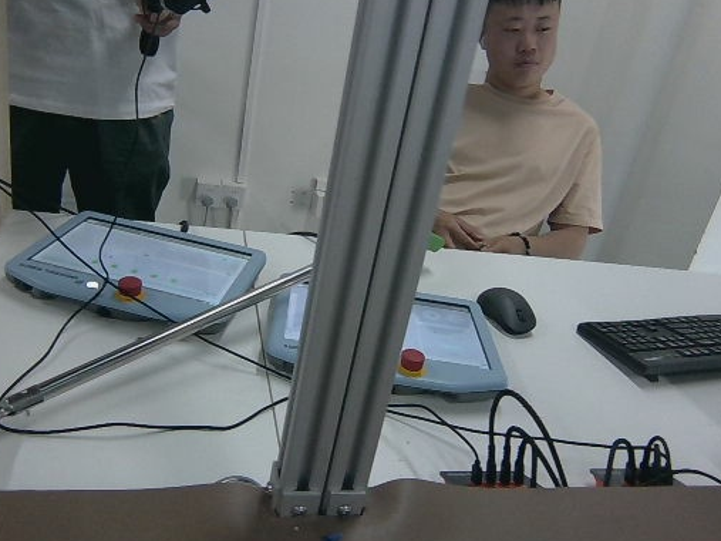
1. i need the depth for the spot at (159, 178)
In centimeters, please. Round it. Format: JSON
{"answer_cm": 130}
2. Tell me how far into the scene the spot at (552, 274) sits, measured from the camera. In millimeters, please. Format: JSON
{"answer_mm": 1189}
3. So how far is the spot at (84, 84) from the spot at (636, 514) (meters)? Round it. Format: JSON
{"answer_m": 1.07}
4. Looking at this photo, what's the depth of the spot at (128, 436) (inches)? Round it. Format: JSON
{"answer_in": 25}
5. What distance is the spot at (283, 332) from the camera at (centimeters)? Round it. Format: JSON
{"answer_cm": 83}
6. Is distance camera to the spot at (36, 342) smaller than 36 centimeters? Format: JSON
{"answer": false}
